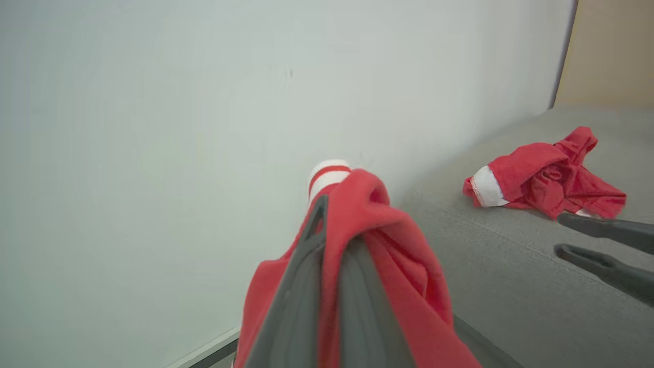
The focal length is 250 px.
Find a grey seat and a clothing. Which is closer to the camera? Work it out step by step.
Grey seat: at (553, 316), depth ~ 35.7 cm
Clothing: at (539, 178), depth ~ 40.5 cm
Compare the depths: 35.7 < 40.5
Closer to the camera: grey seat
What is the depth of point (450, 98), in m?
0.754
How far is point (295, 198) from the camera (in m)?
0.555
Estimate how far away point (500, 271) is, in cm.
41.3
